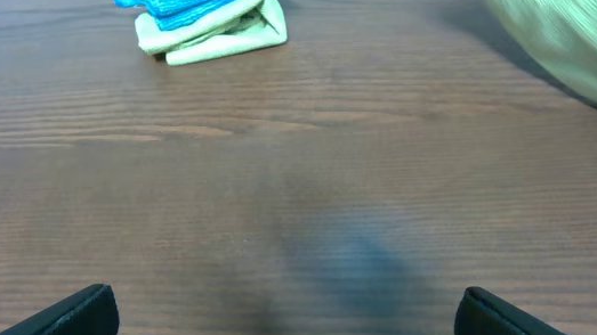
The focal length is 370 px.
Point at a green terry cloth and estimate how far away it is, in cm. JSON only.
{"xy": [242, 29], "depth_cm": 39.2}
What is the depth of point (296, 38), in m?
0.410
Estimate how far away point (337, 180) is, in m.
0.276
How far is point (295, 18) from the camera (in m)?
0.439
